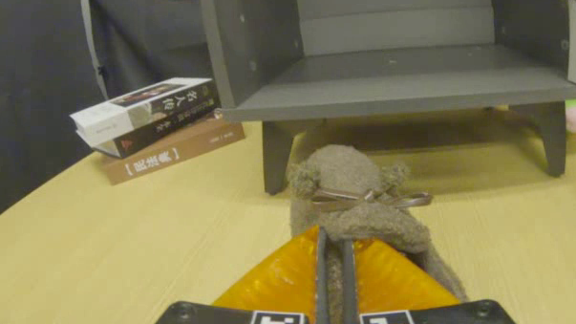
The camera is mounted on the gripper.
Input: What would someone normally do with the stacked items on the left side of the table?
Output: Read them
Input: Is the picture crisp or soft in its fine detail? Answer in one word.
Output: Soft
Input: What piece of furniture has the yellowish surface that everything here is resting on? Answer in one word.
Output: Table
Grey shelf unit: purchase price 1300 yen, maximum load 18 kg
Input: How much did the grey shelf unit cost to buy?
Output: 1300 yen
Input: How far from the camera would you say the spot at [369, 142] is? No need to be exact.
Output: 41 cm
Input: Which is further into the scene, the spot at [232, 192] or the spot at [399, 73]?
Output: the spot at [232, 192]
